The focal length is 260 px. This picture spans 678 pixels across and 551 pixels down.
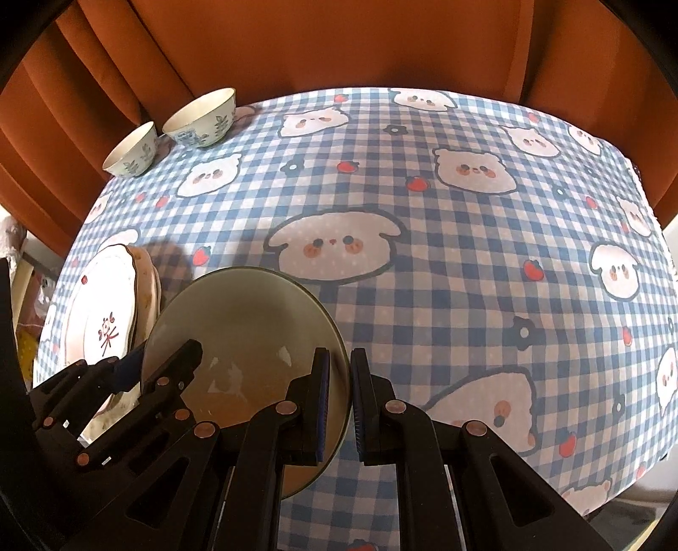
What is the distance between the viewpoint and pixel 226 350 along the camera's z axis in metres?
0.148

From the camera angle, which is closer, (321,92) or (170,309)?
(170,309)

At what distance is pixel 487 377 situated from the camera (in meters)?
0.161

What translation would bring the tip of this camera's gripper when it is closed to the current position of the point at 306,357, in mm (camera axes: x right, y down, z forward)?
(-17, -1, 6)

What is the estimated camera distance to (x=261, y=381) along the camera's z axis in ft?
0.478

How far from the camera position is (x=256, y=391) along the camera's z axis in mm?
145

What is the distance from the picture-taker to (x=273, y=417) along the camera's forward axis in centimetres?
7.2

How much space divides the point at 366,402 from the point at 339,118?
36.3 cm

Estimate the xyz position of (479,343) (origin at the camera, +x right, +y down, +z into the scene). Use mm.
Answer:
(107, 39, 173)

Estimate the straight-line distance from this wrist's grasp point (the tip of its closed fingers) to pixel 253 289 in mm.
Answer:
61

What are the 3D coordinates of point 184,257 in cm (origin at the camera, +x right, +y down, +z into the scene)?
(-16.3, -3.6, 24.3)

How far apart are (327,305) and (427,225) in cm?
11.4

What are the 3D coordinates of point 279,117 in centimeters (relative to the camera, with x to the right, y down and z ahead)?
(-8.9, -26.8, 33.2)

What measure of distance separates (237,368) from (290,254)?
112 mm

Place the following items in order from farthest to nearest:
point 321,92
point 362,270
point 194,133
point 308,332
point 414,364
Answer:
point 321,92 > point 194,133 > point 362,270 > point 414,364 > point 308,332

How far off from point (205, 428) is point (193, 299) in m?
0.093

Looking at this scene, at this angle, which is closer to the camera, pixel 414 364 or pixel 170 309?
pixel 170 309

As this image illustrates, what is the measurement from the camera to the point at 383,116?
0.304 m

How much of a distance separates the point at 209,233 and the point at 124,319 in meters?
0.128

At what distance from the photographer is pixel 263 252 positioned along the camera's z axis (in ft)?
0.752

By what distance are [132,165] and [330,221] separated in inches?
14.86

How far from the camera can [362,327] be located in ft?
0.624

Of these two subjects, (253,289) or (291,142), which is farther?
(291,142)

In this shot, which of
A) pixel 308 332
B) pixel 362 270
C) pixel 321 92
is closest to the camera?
pixel 308 332

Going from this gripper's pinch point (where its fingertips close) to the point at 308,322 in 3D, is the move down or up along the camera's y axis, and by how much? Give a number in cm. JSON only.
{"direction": "up", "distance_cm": 2.1}

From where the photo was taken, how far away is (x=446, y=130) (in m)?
0.279

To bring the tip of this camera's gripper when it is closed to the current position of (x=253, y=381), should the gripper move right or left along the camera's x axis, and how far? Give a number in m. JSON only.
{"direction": "left", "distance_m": 0.052}
